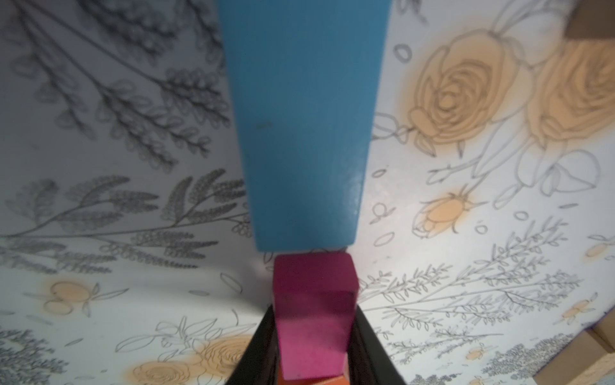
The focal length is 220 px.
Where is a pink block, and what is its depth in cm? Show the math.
Position in the image: (306, 345)
Edge pixels: (275, 318), (354, 313)
Size in pixels = √((354 − 275)² + (318 − 313)²) = 79 px
Physical size ≈ 2.7 cm
Depth = focal length × physical size / size in pixels = 220 × 2.7 / 79 = 7.5 cm
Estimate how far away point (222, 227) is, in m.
0.070
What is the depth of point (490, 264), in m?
0.097
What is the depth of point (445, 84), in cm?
5.6
